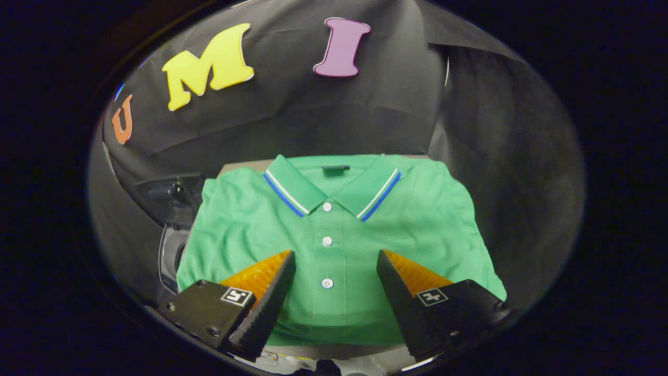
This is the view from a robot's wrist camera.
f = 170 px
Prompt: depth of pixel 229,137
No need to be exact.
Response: 49 centimeters.

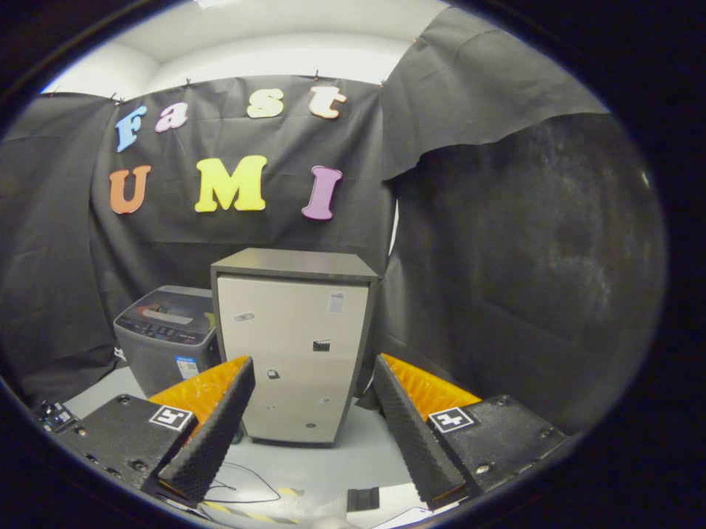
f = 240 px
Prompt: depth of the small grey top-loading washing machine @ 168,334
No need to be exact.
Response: 49 centimeters.

